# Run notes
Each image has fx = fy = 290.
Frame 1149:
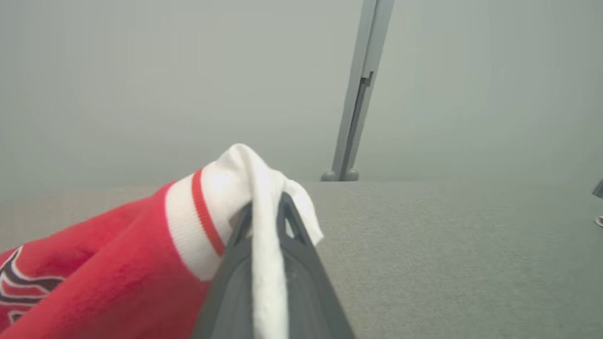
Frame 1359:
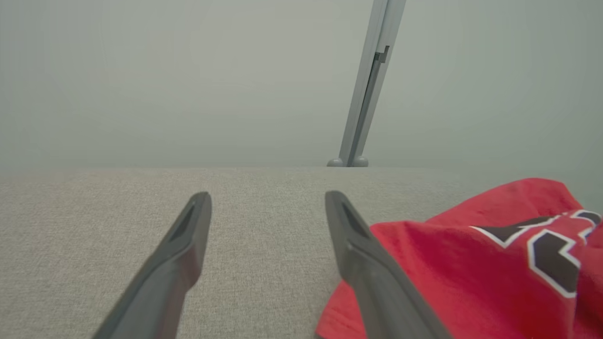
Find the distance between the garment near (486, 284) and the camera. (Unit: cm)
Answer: 20.1
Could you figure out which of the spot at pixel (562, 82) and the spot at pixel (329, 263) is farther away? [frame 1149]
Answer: spot at pixel (562, 82)
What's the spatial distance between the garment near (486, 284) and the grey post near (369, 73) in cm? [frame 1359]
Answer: 53.8
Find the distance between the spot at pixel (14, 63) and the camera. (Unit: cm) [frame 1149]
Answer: 51.2
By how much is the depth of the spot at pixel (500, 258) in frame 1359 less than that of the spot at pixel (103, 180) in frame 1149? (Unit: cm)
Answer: 46.6
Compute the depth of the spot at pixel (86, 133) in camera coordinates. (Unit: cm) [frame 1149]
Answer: 60.7
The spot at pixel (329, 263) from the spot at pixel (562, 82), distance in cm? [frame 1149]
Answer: 93.0
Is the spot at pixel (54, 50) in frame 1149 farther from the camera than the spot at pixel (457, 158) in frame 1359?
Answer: No.
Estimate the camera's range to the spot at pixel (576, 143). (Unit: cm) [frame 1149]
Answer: 95.2
